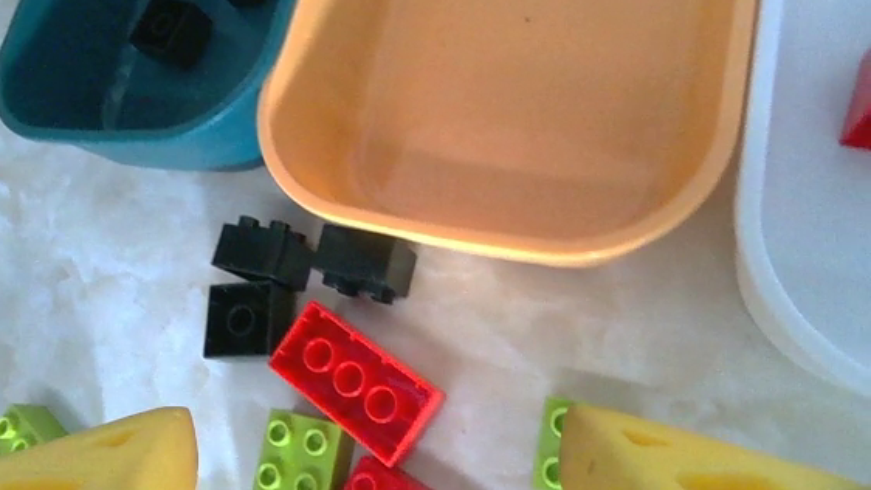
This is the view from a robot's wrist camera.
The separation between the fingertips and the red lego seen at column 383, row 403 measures 0.140 m.
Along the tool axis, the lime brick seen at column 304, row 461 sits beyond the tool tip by 0.098 m.
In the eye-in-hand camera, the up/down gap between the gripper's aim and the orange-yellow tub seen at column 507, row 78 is 0.006 m up.
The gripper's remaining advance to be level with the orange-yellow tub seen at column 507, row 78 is 0.202 m.
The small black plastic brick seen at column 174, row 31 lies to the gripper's left.
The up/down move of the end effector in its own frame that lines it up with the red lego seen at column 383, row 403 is 0.093 m down.
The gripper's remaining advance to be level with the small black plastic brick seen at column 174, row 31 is 0.263 m.
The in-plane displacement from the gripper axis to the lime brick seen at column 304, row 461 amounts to 0.027 m left and 0.115 m down.
